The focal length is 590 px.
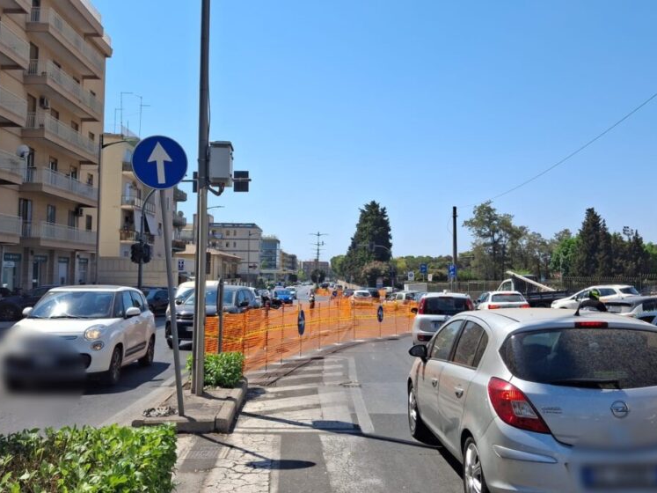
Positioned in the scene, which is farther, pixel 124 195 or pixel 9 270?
pixel 124 195

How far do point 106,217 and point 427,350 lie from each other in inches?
2114

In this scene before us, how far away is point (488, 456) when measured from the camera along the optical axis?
13.2 feet

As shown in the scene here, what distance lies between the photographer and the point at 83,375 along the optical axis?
6.26 m

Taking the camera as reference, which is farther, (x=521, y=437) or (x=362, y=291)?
(x=362, y=291)

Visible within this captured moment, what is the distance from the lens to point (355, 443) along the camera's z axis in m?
6.49

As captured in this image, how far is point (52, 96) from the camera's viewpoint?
1435 inches

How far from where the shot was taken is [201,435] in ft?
21.6

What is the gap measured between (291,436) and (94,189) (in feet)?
129

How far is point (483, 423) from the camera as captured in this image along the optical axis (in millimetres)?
4193

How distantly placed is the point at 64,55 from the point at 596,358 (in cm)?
4035

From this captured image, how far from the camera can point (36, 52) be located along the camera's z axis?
35.3 metres

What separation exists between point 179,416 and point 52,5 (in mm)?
36909

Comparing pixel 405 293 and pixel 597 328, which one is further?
pixel 405 293

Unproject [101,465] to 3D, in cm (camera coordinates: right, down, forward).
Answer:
(-129, 124, 338)

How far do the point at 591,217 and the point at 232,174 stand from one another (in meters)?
77.7

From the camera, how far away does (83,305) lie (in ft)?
33.7

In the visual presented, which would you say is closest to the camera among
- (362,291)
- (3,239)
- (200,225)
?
(200,225)

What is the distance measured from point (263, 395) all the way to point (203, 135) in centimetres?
406

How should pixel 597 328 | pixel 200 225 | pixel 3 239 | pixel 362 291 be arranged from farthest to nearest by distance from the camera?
pixel 362 291 → pixel 3 239 → pixel 200 225 → pixel 597 328

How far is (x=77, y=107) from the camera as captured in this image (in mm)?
39194

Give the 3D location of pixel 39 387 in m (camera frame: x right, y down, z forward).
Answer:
(-2.58, 1.26, 5.33)

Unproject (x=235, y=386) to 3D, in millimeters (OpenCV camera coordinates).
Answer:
(-1373, 2055, 8764)
